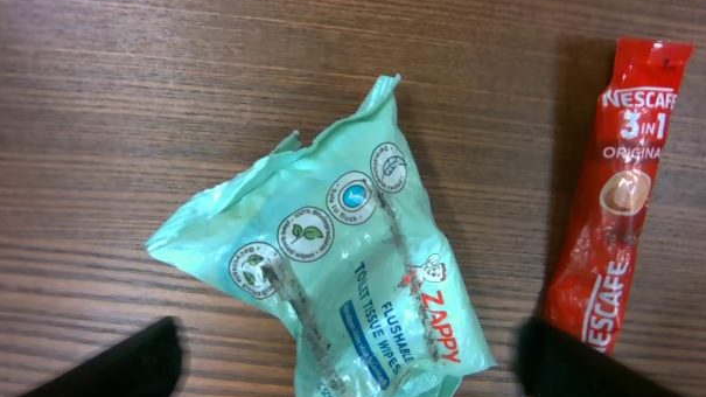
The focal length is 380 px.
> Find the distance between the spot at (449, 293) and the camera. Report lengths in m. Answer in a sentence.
Relative to the camera, the spot at (449, 293) sits at a depth of 0.123 meters.
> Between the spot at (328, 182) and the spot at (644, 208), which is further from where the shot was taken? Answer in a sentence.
From the camera's viewpoint, the farther of the spot at (644, 208) and the spot at (328, 182) is the spot at (644, 208).
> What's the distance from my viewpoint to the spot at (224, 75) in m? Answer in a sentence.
The spot at (224, 75) has a depth from the camera of 0.130 meters.
